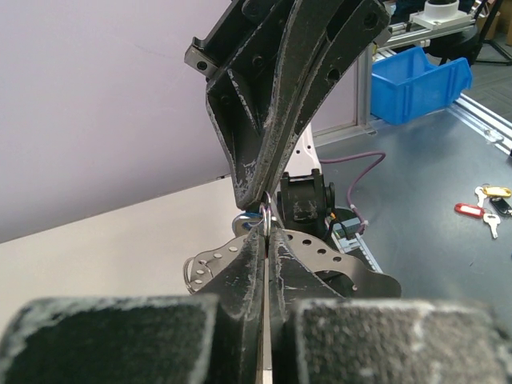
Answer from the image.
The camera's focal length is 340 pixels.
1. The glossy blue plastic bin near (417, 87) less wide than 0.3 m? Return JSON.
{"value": true}
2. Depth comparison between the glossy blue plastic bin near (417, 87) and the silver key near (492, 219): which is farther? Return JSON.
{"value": "glossy blue plastic bin"}
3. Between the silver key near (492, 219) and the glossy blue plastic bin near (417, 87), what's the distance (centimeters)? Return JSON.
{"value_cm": 34.9}
